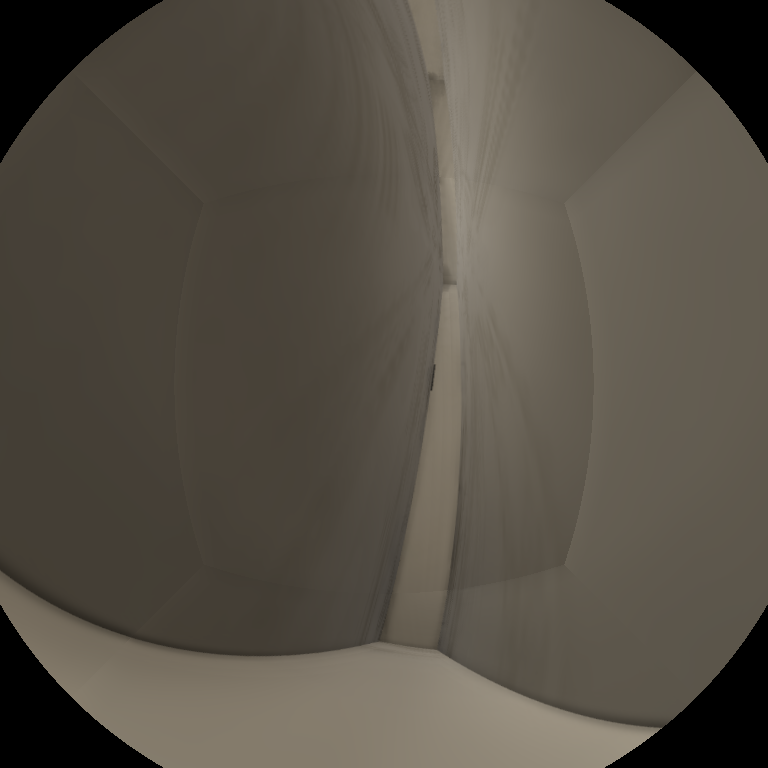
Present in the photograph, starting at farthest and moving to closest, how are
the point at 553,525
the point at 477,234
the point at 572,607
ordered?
the point at 477,234, the point at 553,525, the point at 572,607

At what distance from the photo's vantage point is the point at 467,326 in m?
1.086

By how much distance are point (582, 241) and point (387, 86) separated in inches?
16.90

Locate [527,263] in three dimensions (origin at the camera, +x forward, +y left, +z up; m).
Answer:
(0.220, -0.143, 0.120)

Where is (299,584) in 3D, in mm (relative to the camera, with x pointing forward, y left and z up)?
(140, 58, -137)

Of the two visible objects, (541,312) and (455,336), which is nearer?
(541,312)

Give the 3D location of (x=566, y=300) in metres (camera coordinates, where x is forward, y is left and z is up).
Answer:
(0.140, -0.119, 0.055)

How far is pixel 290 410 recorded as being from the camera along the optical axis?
5.40 inches

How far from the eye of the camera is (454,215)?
239.1 cm

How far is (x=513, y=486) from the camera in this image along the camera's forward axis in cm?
23.5

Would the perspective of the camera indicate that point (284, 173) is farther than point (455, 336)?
No

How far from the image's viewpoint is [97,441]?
39 millimetres

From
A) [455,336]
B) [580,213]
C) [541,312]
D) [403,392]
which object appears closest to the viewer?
[580,213]

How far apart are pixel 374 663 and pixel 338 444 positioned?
0.246 meters

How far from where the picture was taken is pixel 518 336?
0.268 metres

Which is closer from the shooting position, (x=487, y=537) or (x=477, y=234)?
(x=487, y=537)

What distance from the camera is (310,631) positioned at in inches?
5.78

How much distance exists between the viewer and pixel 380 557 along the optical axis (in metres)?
0.405

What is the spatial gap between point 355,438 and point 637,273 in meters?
0.241

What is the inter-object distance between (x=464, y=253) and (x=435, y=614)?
5.093 ft

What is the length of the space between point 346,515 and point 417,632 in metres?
0.638

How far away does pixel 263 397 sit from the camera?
11.4 centimetres

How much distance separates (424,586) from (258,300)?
837 mm
